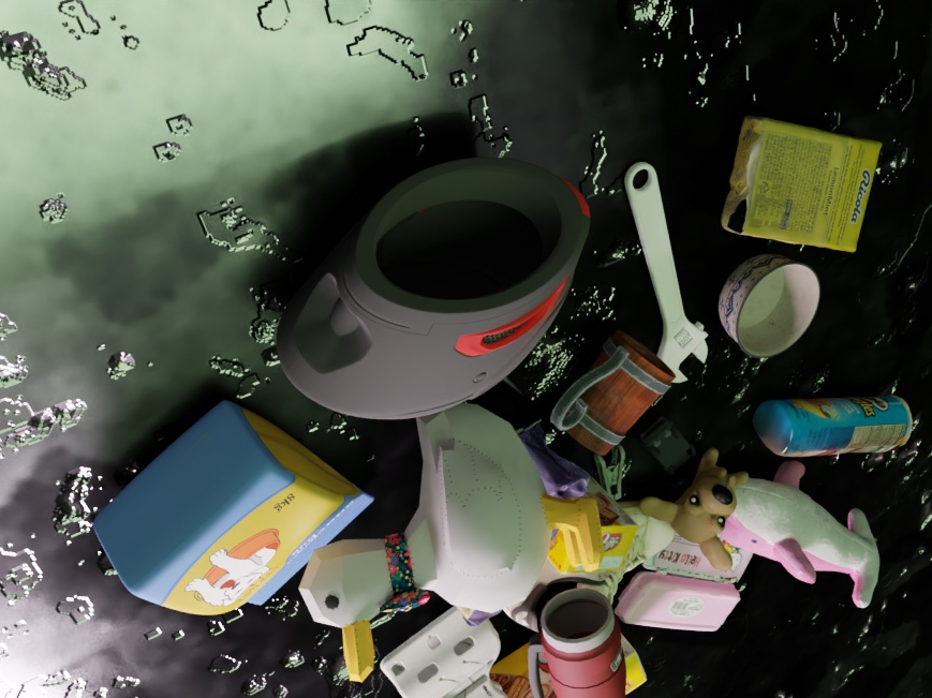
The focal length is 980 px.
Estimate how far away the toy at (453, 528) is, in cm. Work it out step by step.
Edge pixels: (334, 626), (591, 501)
True size ≈ 26.3 cm
Apparent size = √((591 − 334)² + (626 − 501)²) = 286 px
Depth = focal length × true size / apparent size = 980 × 26.3 / 286 = 90.1 cm
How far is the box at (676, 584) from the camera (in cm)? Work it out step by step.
Edge pixels: (618, 597), (740, 597)
True size ≈ 16.1 cm
Apparent size = 740 − 618 = 122 px
Depth = focal length × true size / apparent size = 980 × 16.1 / 122 = 129.3 cm
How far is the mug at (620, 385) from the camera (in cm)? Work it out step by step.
Edge pixels: (650, 351), (576, 441)
True size ≈ 12.0 cm
Apparent size = √((650 − 576)² + (441 − 351)²) = 117 px
Depth = focal length × true size / apparent size = 980 × 12.0 / 117 = 100.5 cm
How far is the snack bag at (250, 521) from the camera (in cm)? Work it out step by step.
Edge pixels: (138, 597), (301, 443)
True size ≈ 19.9 cm
Apparent size = √((301 − 138)² + (597 − 443)²) = 224 px
Depth = focal length × true size / apparent size = 980 × 19.9 / 224 = 87.1 cm
